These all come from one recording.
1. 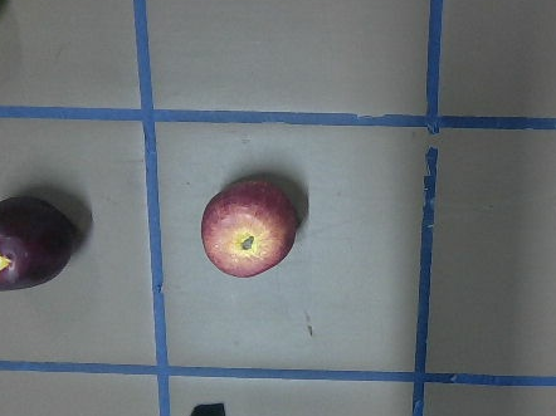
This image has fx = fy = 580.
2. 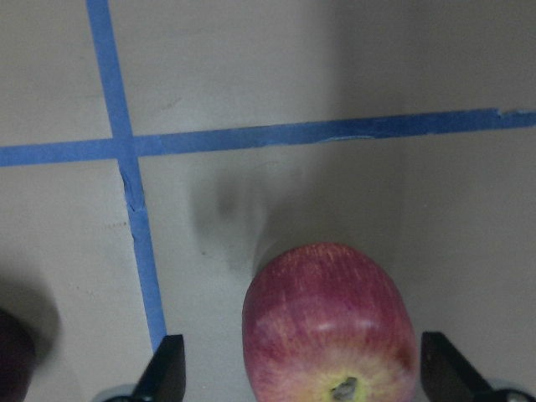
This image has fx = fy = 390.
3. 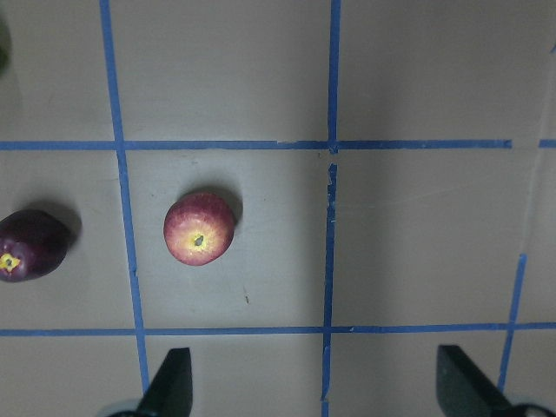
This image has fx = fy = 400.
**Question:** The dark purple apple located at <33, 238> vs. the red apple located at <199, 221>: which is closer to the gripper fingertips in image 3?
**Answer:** The red apple.

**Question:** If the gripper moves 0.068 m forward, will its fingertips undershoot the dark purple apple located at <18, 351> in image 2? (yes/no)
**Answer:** No.

